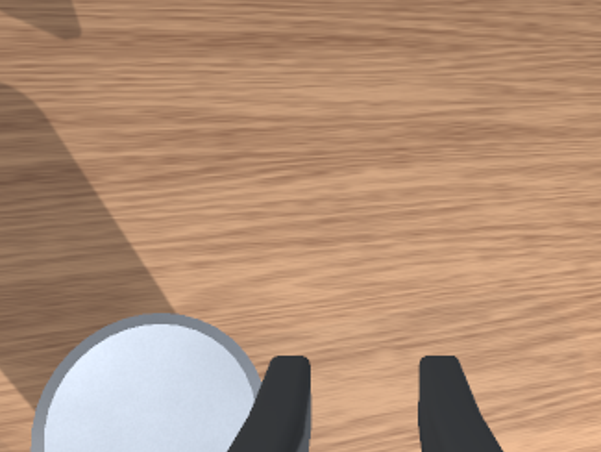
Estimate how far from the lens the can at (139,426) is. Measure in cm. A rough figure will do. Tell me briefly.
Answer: The can at (139,426) sits about 20 cm away.
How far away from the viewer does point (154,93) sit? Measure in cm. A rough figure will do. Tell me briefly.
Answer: Around 36 cm.
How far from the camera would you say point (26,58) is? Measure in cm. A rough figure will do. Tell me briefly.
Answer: Somewhere near 36 cm.
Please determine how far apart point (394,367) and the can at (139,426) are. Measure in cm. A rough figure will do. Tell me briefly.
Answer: 17 cm
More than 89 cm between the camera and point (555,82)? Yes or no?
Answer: no
